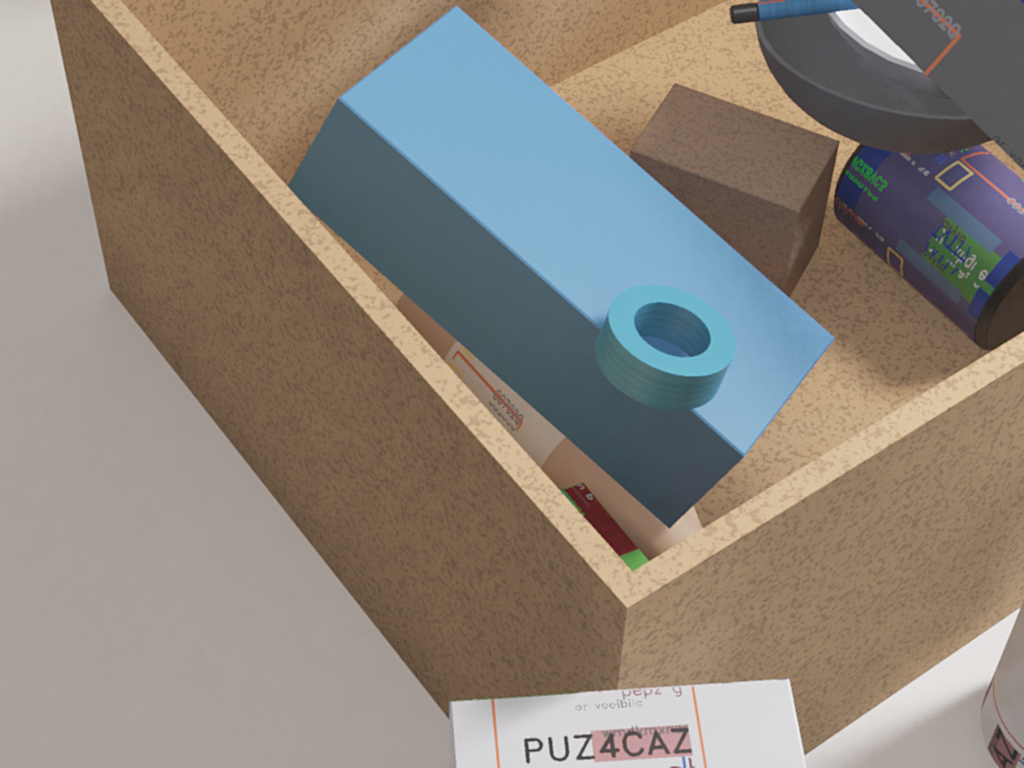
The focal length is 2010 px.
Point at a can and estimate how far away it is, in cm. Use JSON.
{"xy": [944, 231], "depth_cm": 95.4}
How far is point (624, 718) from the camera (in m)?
0.658
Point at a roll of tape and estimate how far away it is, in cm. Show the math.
Pixel: (656, 368)
Opposite edges: (603, 323), (725, 372)
Span in pixels = √((725 - 603)² + (372 - 323)²) = 131 px
Physical span ≈ 5.1 cm
Distance from the camera = focal length × physical span / span in pixels = 2010 × 5.1 / 131 = 78.3 cm
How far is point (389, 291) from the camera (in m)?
1.005
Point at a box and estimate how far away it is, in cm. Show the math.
Pixel: (743, 177)
Opposite edges: (655, 113), (822, 224)
Span in pixels = √((822 - 655)² + (224 - 113)²) = 201 px
Physical span ≈ 10.2 cm
Distance from the camera = focal length × physical span / span in pixels = 2010 × 10.2 / 201 = 102.0 cm
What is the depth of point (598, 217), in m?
0.845
